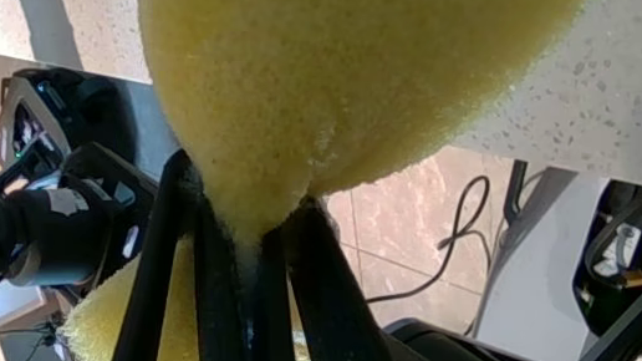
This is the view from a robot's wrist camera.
- lens-to-spot at 627,34 distance: 12.7 inches.
- distance from camera to the spot at 100,242: 28.1 inches.
- depth of the spot at 56,11: 26.0 inches.
- larger camera distance the spot at 95,234 or the spot at 110,49: The spot at 95,234.
- the spot at 581,309 camera range: 50.3 inches.
- depth of the spot at 592,115: 13.6 inches.
